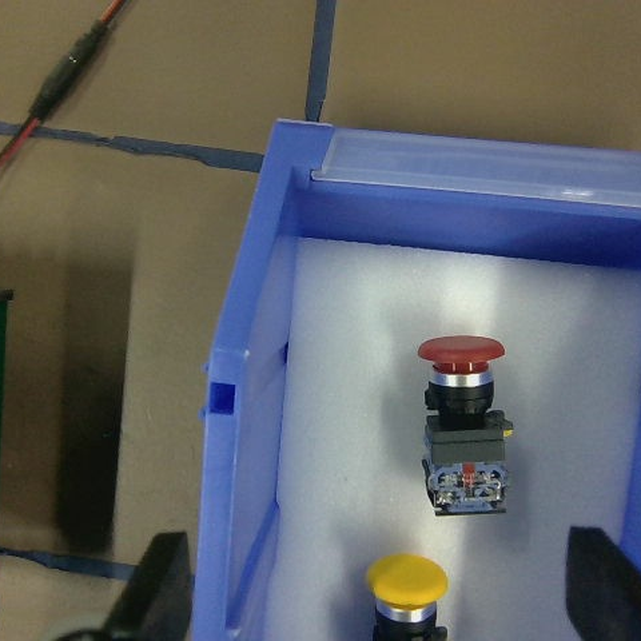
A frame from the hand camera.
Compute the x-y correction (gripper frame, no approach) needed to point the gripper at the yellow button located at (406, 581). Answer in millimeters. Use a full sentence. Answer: The alignment correction needed for the yellow button located at (406, 581) in gripper coordinates is 24 mm right and 79 mm down.
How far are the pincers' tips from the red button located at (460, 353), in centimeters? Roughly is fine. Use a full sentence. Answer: The gap from the gripper tips to the red button located at (460, 353) is around 13 cm.
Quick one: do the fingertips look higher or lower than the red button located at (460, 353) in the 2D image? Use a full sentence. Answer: In the 2D image, the fingertips appear lower than the red button located at (460, 353).
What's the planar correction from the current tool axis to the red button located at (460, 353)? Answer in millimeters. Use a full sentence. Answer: The alignment correction needed for the red button located at (460, 353) in the end effector's frame is 45 mm right and 31 mm up.
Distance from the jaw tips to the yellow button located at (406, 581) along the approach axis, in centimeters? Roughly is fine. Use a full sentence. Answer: The approach-axis offset between the TCP and the yellow button located at (406, 581) is 12 cm.
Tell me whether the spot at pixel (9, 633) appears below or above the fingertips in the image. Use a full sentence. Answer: The spot at pixel (9, 633) appears below the fingertips in the image.
